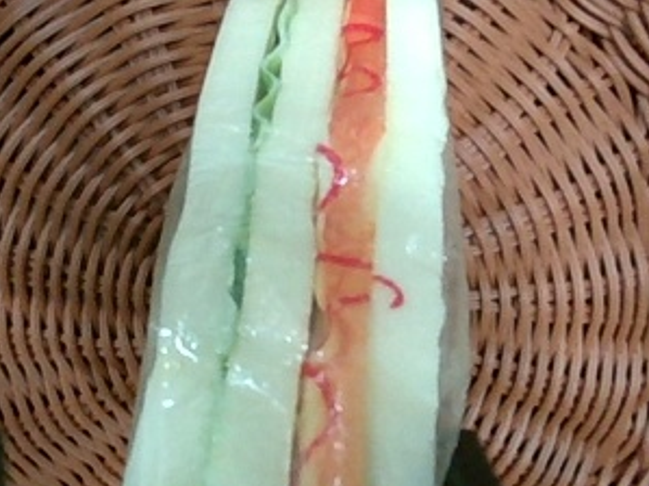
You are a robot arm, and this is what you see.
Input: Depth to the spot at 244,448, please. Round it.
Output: 13 cm
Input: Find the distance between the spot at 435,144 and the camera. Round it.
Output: 16 cm
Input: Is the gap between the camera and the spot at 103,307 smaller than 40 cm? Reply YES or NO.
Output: YES
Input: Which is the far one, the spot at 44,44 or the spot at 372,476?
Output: The spot at 44,44
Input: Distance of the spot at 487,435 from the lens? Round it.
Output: 24 cm
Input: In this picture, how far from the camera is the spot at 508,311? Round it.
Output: 23 cm
